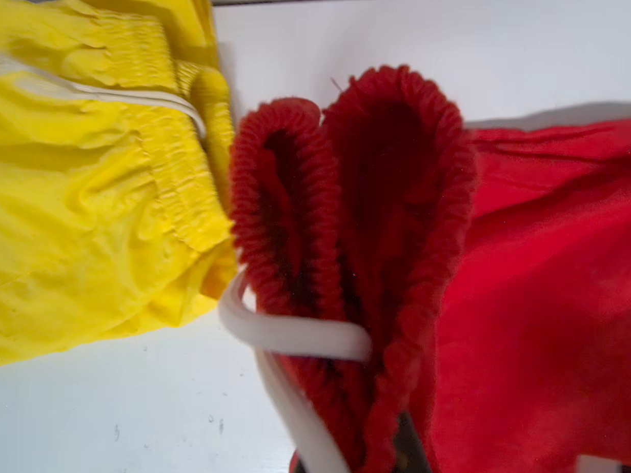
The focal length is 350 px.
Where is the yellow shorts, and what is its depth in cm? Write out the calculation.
Location: (81, 221)
Edge pixels: (51, 2), (115, 337)
Size in pixels = sqrt((115 - 51)**2 + (337 - 2)**2) = 341 px
True size ~ 27.5 cm
Distance = focal length * true size / size in pixels = 350 * 27.5 / 341 = 28.2 cm
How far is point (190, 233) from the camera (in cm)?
28.0
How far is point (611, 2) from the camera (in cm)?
29.4
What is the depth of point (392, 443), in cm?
6.8
